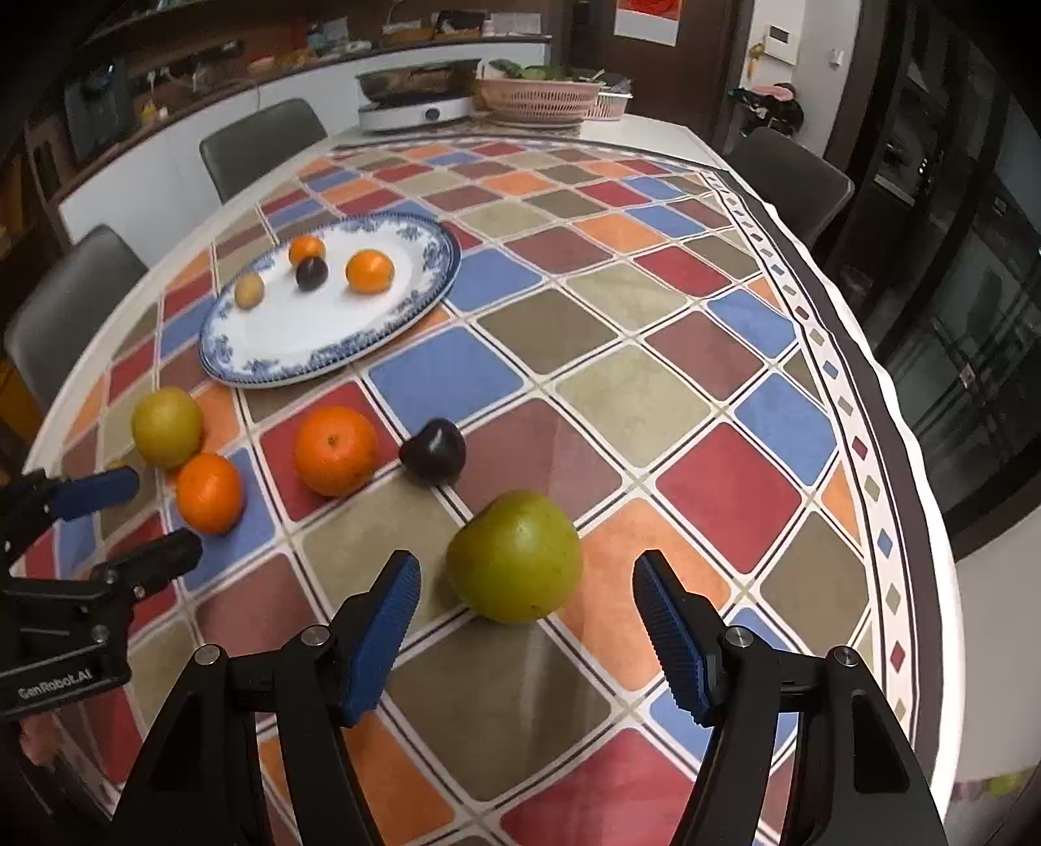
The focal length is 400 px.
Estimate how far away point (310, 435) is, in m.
0.16
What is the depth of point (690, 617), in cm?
7.9
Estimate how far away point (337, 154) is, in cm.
51.5
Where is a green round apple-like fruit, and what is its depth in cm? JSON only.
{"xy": [513, 558], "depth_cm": 12.3}
